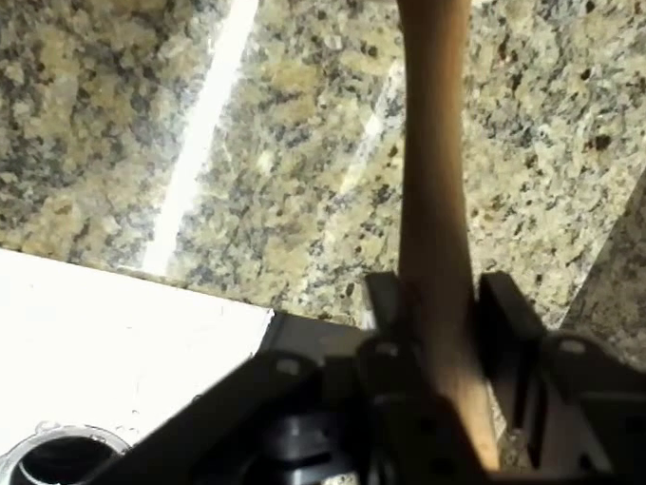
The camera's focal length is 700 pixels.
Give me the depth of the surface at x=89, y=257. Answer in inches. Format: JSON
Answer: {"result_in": 13.5}
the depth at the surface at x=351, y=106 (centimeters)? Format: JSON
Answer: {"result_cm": 35.9}
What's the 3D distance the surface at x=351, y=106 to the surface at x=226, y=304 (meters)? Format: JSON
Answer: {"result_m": 0.244}
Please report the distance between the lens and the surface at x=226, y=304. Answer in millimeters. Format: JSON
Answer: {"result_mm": 551}
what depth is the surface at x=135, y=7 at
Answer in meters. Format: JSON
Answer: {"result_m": 0.308}
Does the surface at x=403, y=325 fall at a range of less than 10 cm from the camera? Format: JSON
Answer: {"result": false}
